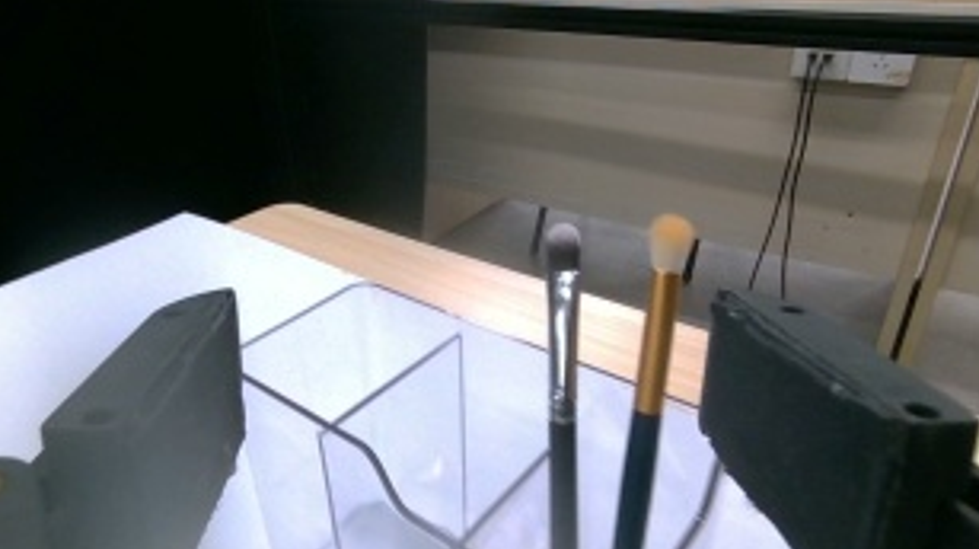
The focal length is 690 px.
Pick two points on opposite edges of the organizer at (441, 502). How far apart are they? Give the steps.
Physical span ≈ 13.0 cm
Edge pixels: (256, 478), (715, 478)
Span in the image = 715 − 256 = 459 px
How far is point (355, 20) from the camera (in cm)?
129.3
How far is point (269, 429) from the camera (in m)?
0.194
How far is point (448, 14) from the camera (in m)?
1.160
